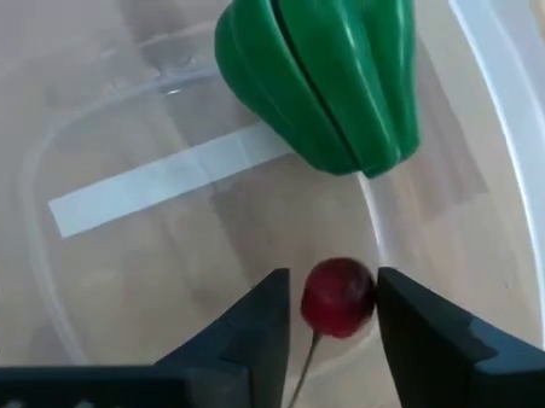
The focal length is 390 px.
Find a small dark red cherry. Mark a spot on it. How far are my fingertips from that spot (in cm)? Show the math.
Where the fingertips would meet: at (337, 286), depth ≈ 10.9 cm
Small dark red cherry: at (338, 296), depth ≈ 10.0 cm
Forward = object depth - fingertip depth = 10.0 - 10.9 = -0.9 cm
Right of the fingertips ≈ 0.0 cm
Down from the fingertips ≈ 0.1 cm
Total distance = √(forward² + right² + down²) = √((-0.9)² + 0.0² + 0.1²) = 0.9 cm
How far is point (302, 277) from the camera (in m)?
0.124
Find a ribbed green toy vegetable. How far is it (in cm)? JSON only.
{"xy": [324, 76], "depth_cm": 8.0}
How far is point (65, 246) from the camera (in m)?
0.118
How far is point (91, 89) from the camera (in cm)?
11.8
